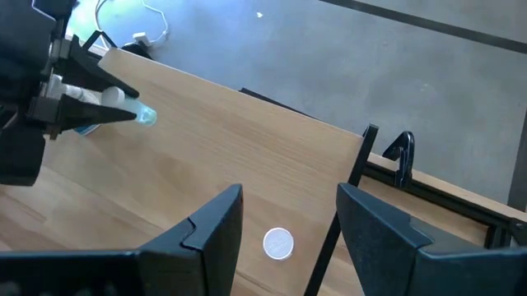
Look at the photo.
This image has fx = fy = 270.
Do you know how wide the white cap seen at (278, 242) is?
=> 0.026 m.
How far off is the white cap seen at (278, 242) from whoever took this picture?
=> 0.231 m.
